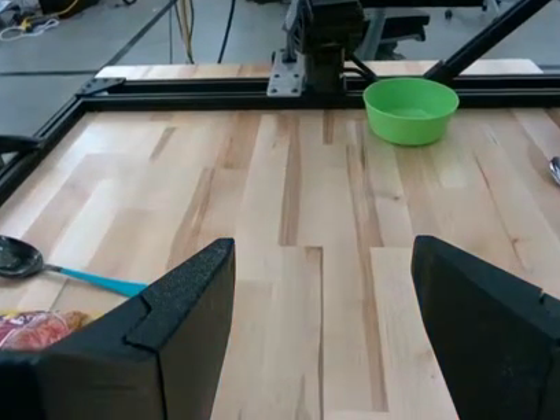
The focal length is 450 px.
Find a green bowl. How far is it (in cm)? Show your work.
Pixel: (412, 105)
Edge pixels: (367, 111), (453, 111)
Span in pixels = 453 - 367 = 86 px
True span ≈ 11.1 cm
Depth = focal length × true span / span in pixels = 450 × 11.1 / 86 = 58.1 cm
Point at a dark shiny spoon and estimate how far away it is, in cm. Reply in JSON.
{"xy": [7, 255], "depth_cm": 40.4}
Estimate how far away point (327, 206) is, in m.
0.472
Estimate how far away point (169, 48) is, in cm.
349.8
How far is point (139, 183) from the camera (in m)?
0.523
